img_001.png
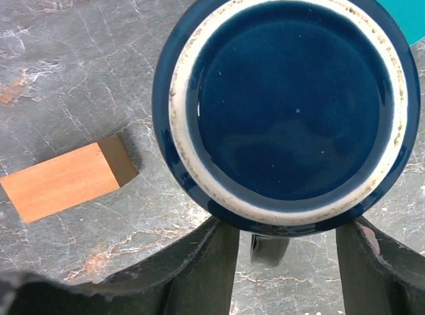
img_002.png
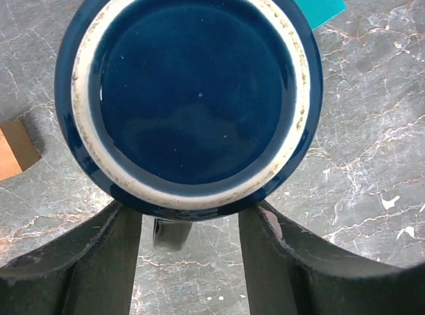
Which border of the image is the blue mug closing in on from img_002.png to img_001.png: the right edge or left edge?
right edge
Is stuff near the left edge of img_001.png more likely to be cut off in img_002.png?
yes
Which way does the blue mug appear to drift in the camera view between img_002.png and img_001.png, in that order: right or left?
right
